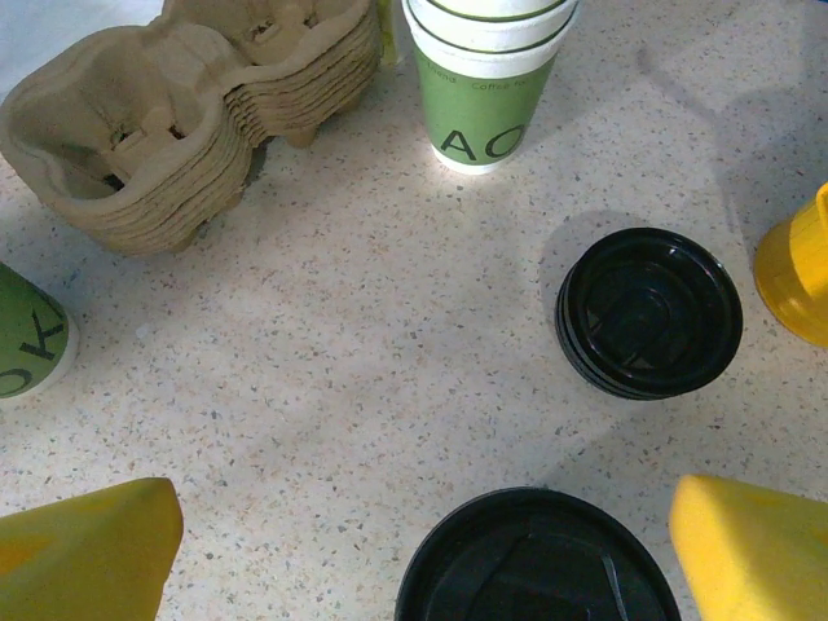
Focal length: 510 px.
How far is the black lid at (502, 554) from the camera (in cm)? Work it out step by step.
True span ≈ 7.2 cm
Opposite edges: (415, 554), (648, 554)
Span in pixels = 648 - 415 = 233 px
Distance from the camera = focal length · true span / span in pixels = 510 · 7.2 / 233 = 15.8 cm
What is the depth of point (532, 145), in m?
0.34
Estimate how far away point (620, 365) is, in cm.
25.5
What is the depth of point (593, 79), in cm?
36.2
